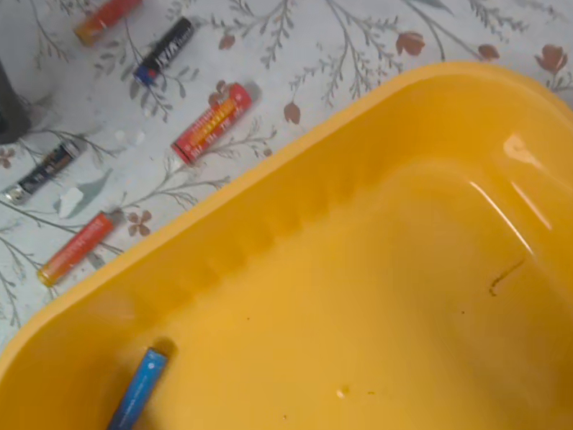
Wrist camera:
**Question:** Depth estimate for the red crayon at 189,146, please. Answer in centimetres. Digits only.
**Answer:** 25.2

